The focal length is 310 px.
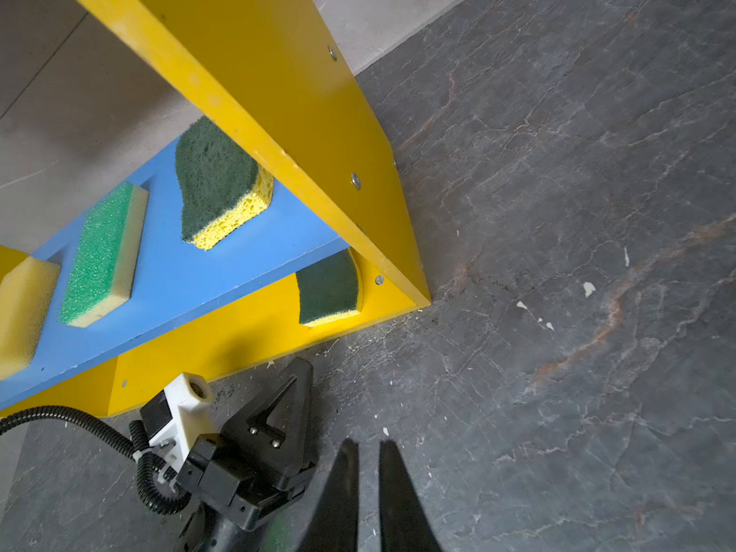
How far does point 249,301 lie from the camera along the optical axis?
0.386 m

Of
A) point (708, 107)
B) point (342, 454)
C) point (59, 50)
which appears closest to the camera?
point (342, 454)

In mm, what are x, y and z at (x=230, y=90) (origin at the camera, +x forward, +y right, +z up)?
(100, -44, 56)

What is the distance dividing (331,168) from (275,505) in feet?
0.731

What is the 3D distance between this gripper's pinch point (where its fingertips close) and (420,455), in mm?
185

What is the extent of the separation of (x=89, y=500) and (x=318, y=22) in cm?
62.1

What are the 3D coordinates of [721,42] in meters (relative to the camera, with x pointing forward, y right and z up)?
(0.246, 0.280, 0.173)

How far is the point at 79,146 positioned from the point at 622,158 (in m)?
0.731

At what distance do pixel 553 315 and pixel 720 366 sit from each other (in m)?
0.091

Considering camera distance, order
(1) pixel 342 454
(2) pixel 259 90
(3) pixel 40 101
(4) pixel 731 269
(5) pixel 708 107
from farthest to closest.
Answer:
(3) pixel 40 101
(5) pixel 708 107
(4) pixel 731 269
(2) pixel 259 90
(1) pixel 342 454

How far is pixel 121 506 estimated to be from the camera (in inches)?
15.56

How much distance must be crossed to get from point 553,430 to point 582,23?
36.0cm

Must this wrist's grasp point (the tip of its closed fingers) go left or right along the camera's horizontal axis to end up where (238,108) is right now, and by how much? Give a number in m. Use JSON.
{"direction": "left", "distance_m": 0.042}

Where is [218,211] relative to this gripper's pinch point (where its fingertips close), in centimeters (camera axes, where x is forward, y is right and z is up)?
(11.1, -9.7, 9.0)

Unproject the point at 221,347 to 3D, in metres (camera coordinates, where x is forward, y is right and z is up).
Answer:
(0.384, -0.181, -0.083)

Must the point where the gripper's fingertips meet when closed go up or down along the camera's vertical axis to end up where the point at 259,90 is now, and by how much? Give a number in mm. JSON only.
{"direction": "up", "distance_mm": 116}

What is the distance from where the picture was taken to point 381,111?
15.94 inches

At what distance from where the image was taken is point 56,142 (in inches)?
19.41

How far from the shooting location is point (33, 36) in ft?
1.259

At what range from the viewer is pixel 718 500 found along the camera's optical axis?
6.83 inches

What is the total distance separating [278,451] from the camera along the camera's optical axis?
23.3 cm

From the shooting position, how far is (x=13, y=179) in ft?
1.744

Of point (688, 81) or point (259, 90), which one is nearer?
point (259, 90)

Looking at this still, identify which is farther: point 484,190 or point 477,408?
point 484,190

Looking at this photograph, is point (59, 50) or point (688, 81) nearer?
point (688, 81)

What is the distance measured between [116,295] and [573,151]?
405mm

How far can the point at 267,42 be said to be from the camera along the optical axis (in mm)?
141
